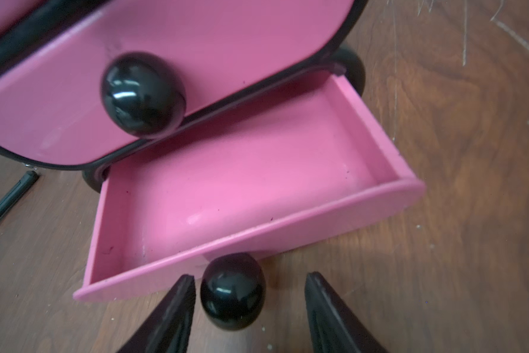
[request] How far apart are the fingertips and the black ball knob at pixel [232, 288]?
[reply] Close to 0.7in.
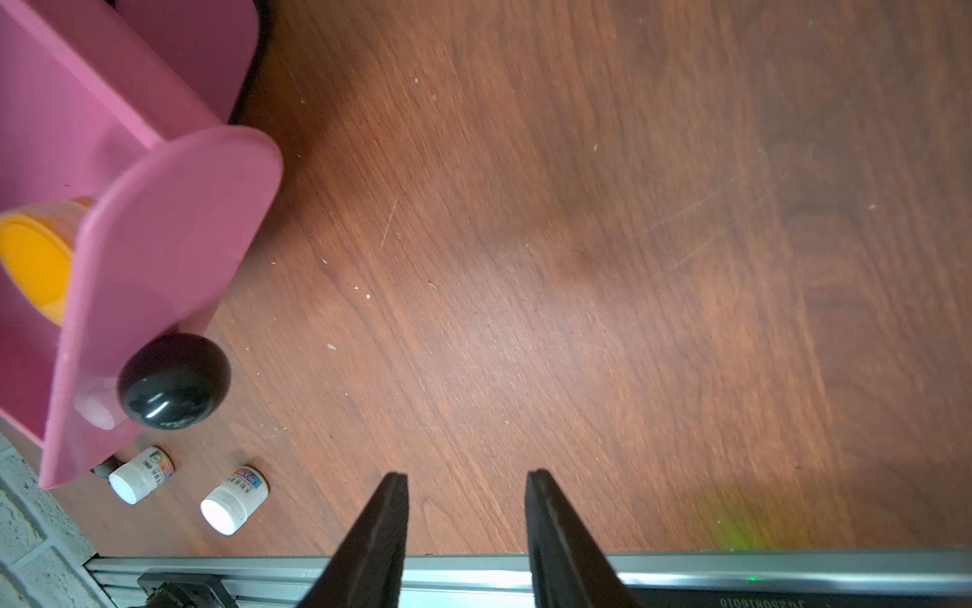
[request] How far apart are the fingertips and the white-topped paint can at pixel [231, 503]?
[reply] Close to 10.5in.
